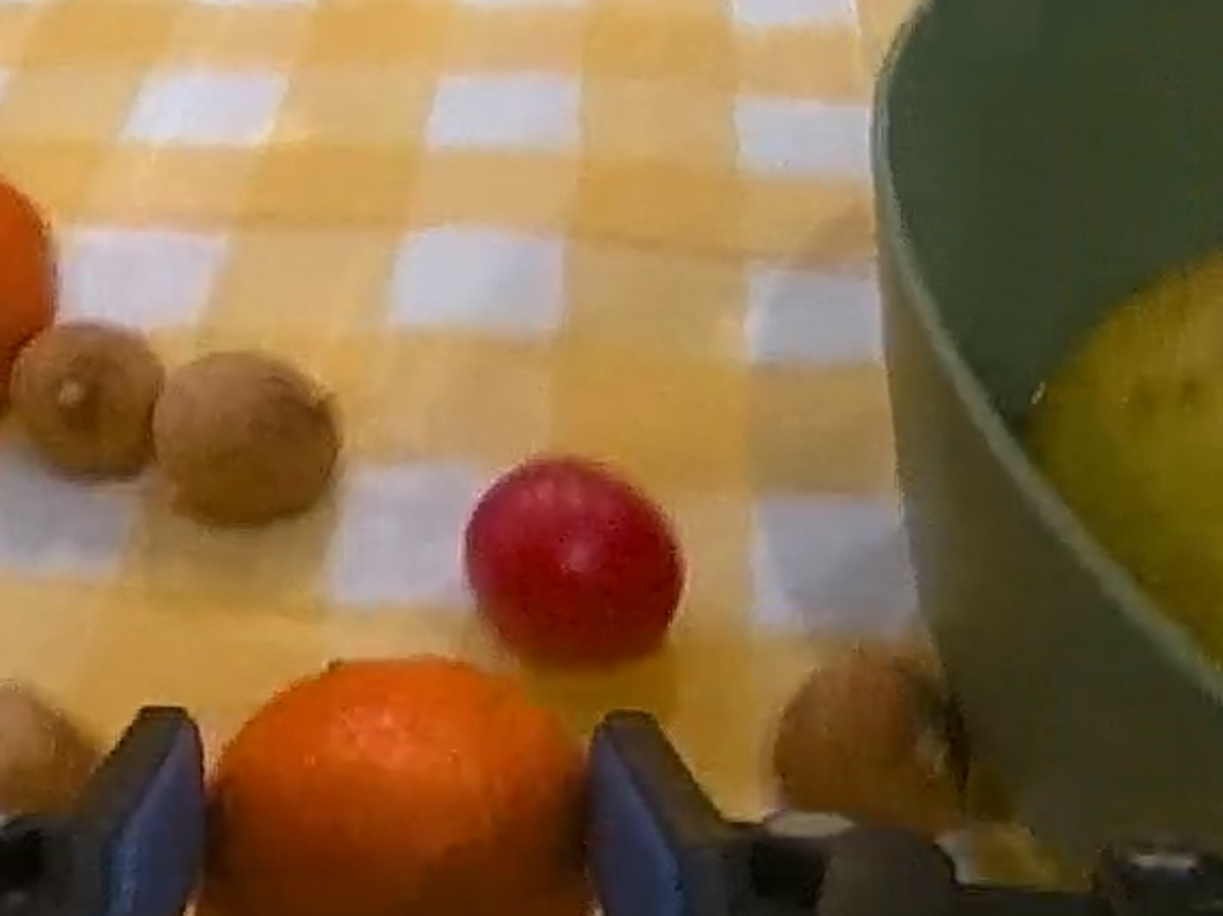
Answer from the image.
(1) To push the brown kiwi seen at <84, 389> away from the small red tomato seen at <570, 554>, should I put my hand on the left or right side of the brown kiwi, as seen from the camera?
Solution: Right
(2) Suppose I flip the picture like a mirror. Where does the brown kiwi land relative to the small red tomato seen at <570, 554>: right or left?
Solution: Right
(3) Starting at the middle of the photo, does the path to the green bowl seen at <1151, 82> head towards or away from the left border?
Solution: Away from
